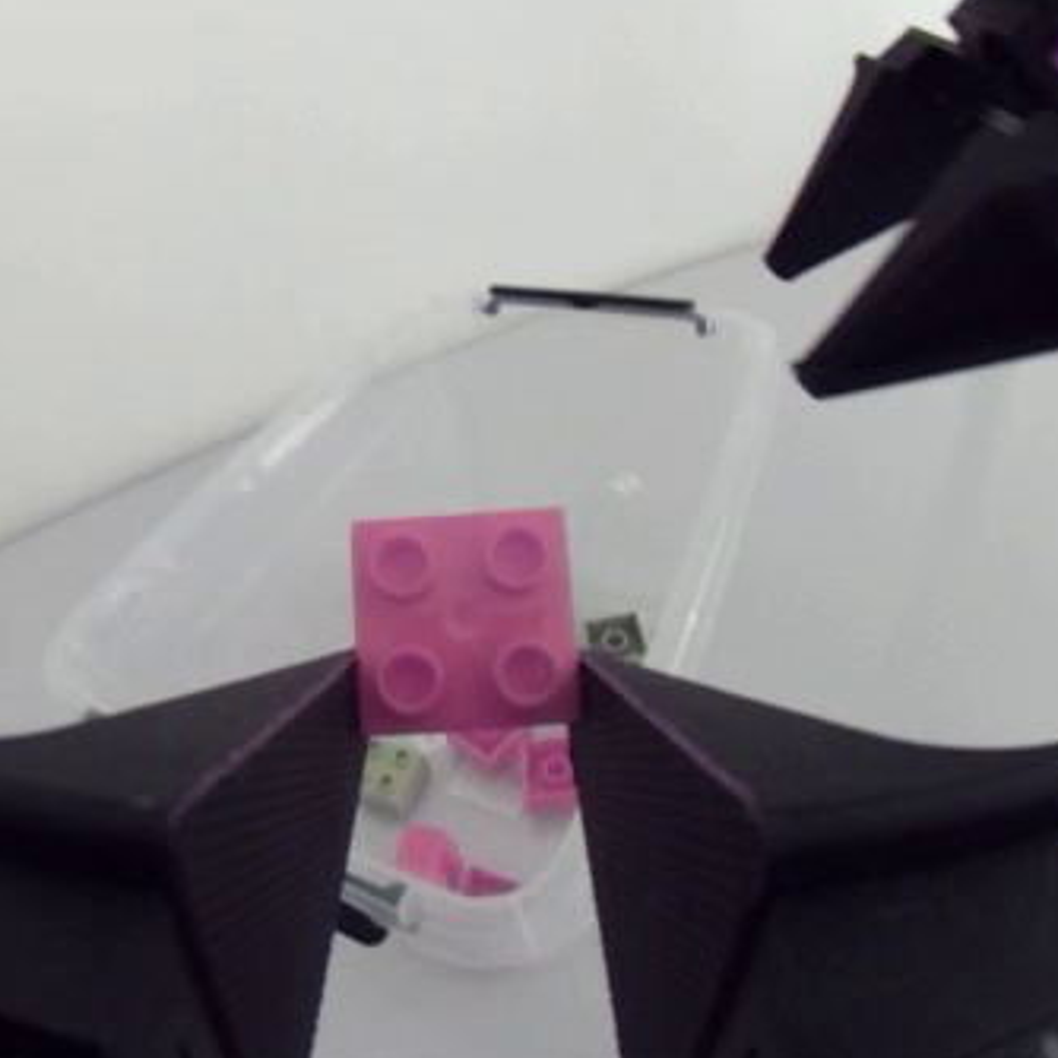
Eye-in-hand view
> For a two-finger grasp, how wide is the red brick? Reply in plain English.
In reality, the red brick is 0.032 meters wide.
